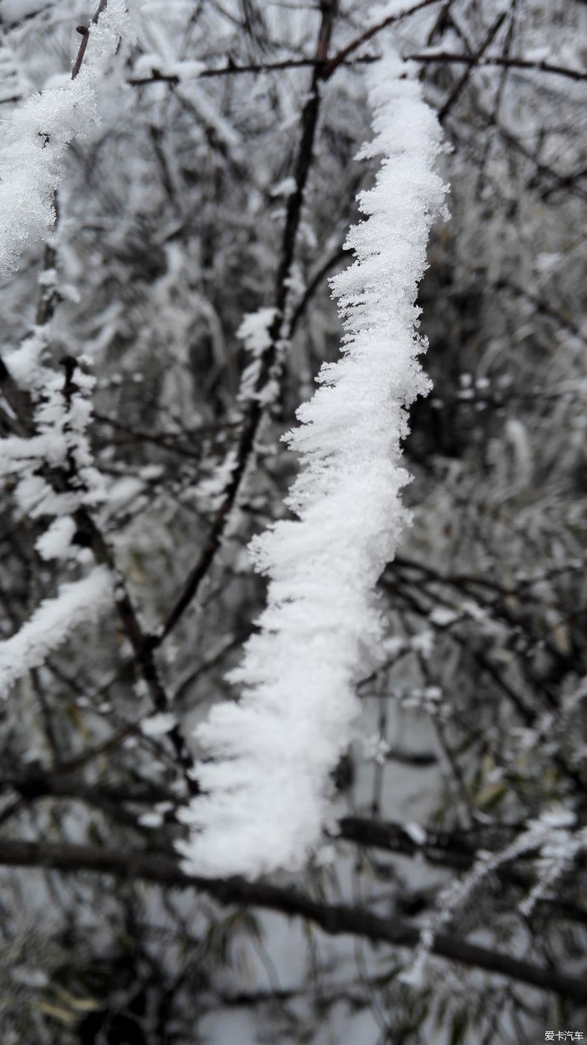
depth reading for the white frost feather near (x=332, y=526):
145 mm
